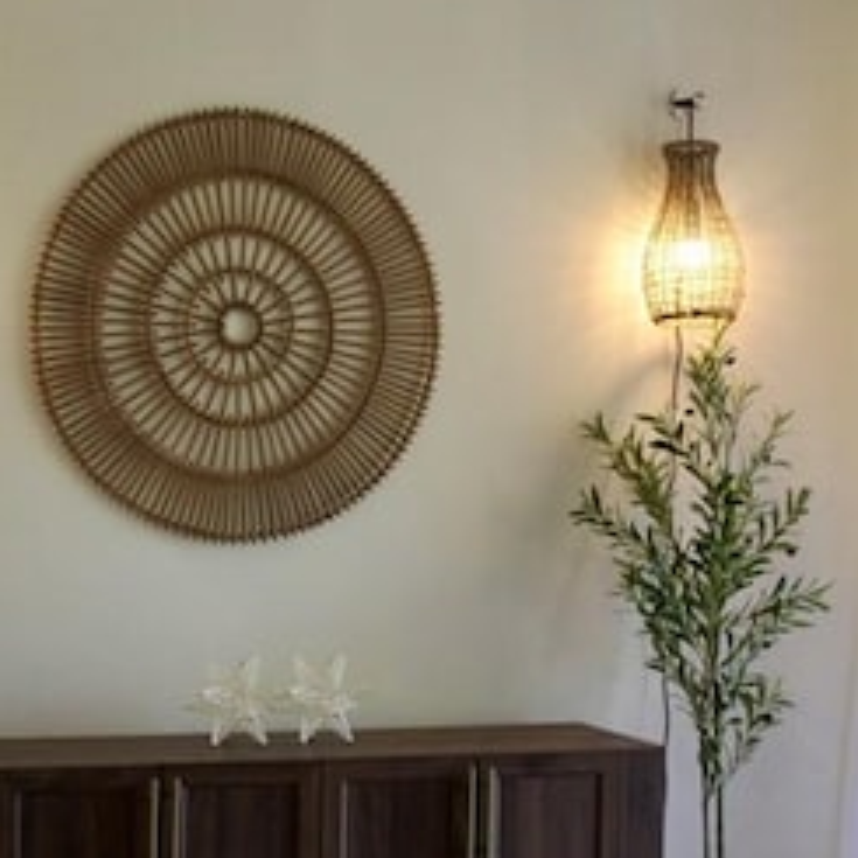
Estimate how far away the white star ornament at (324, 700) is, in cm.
429.7
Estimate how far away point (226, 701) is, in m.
4.250
